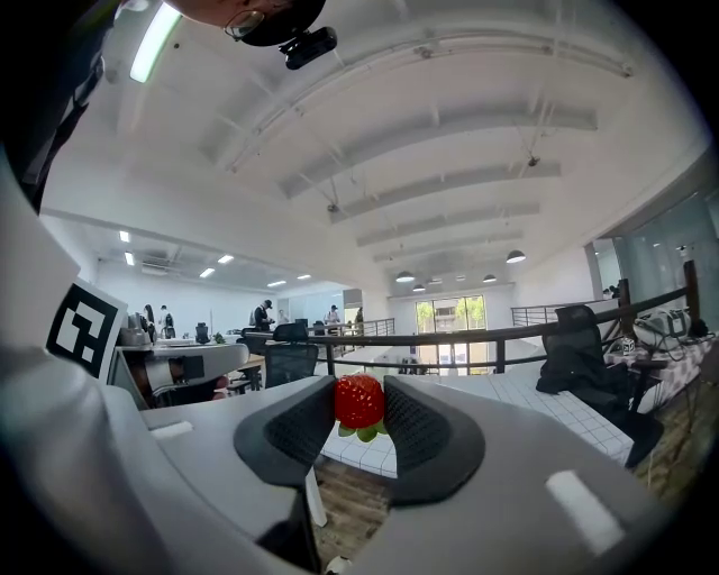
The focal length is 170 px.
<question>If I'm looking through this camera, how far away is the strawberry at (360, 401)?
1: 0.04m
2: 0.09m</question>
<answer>2</answer>
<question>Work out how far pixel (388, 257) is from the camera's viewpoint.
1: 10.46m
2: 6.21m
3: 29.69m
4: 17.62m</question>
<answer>2</answer>
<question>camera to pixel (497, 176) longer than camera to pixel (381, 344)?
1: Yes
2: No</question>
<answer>1</answer>
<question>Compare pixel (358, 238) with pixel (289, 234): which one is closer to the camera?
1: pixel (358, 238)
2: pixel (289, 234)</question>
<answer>2</answer>
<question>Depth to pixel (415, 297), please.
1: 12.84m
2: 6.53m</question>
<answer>2</answer>
